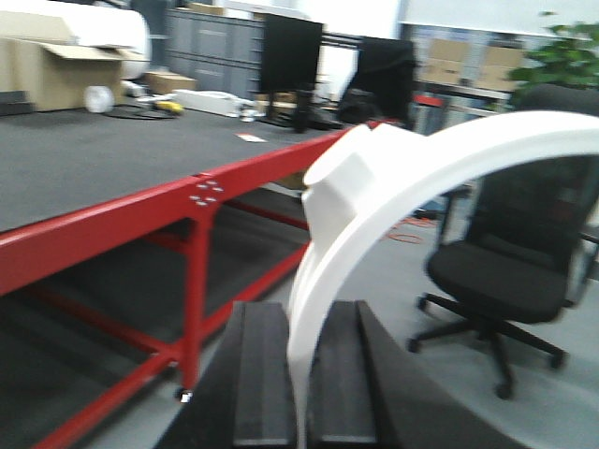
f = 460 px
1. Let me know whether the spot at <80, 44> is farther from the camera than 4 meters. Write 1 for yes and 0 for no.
0
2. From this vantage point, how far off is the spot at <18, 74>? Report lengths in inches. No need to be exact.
68 inches.
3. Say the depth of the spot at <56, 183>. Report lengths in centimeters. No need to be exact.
106 centimeters.
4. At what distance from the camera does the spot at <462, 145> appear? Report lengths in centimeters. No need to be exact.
9 centimeters.
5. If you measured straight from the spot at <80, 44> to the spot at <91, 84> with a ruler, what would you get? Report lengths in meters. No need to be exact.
0.28 meters.
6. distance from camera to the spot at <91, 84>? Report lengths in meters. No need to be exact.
1.91 meters.
